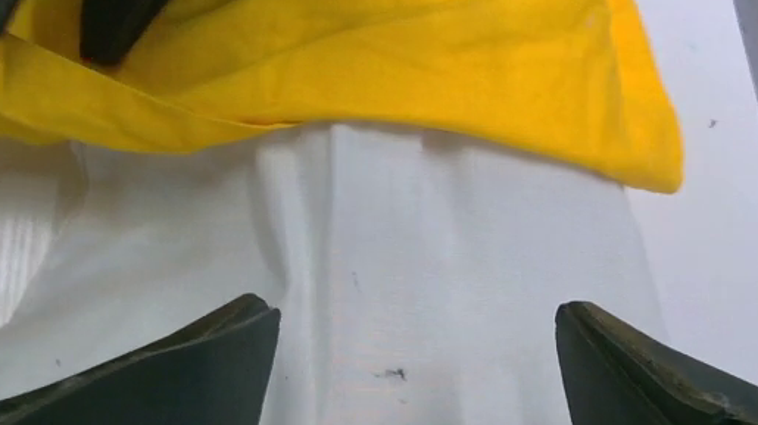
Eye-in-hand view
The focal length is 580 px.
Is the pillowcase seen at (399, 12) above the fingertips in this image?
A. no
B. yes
B. yes
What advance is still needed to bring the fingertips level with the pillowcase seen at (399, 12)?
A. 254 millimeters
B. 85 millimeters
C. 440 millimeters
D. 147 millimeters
D. 147 millimeters
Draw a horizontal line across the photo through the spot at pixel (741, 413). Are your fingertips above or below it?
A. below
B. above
B. above
